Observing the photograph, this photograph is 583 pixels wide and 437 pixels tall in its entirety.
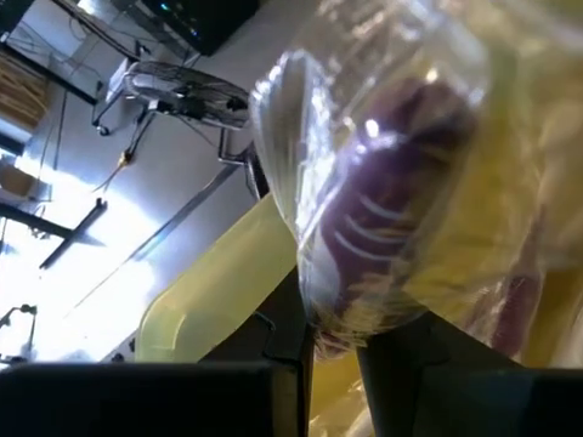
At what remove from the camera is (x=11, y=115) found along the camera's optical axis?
4427mm

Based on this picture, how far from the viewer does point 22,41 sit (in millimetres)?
3248

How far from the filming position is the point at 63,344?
2.203 m

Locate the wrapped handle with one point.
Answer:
(332, 319)

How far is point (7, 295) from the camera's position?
9.775 feet

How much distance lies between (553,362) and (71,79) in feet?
13.594

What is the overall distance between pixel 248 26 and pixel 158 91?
110.7 centimetres

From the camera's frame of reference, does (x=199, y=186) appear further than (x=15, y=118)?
No

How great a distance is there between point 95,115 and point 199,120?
1.979m

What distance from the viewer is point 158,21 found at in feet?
8.199

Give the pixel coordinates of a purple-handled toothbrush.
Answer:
(373,208)

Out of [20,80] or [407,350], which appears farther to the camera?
[20,80]

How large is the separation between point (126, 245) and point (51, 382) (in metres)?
2.325

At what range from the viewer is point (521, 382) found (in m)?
0.037

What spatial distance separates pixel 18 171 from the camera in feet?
12.476

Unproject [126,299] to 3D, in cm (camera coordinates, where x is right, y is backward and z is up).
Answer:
(-81.6, -195.4, -40.1)

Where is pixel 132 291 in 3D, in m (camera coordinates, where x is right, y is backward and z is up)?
(-0.784, -1.952, -0.364)

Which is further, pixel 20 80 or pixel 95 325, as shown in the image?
pixel 20 80

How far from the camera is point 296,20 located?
199.9 centimetres
